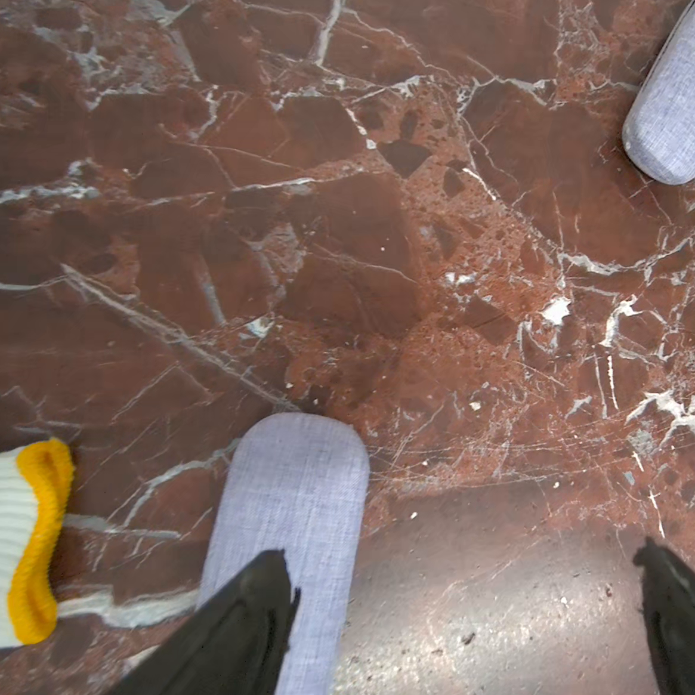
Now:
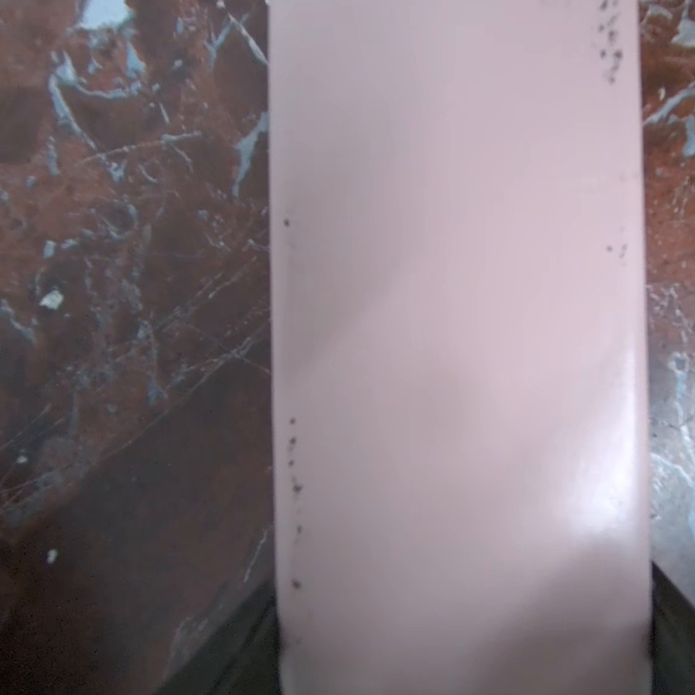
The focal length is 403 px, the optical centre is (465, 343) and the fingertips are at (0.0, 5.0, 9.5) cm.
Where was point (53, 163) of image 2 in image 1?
[505, 354]
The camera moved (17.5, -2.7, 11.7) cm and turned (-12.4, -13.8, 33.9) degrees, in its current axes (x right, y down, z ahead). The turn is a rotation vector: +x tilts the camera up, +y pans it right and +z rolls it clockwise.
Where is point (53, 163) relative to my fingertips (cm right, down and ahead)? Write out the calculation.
Match in image 1: (505, 354)
Lens distortion: small
Without the rotation = (505, 354) rotated by (12.4, 13.8, -33.9) degrees = (577, 213)
Parallax in x = 577 − 53 = 524 px
Pixels from centre = 577 − 465 = 112 px
Depth = (focal length × move right − pixels from centre × move ahead) ÷ parallax = (403 × 17.5 − 112 × 11.7) ÷ 524 = (7052.5 − 1310.4) ÷ 524 = 5742.1 ÷ 524 = 11.0 cm
Right of the camera ≈ -11.3 cm
Down from the camera ≈ -4.6 cm
From the fingertips = (right, down, depth) − fingertips = (-11.3, -4.6, 11.0) − (0.0, 5.0, 9.5) = (-11.3, -9.6, 1.5) cm
Would the fingertips close on that exact spot? no
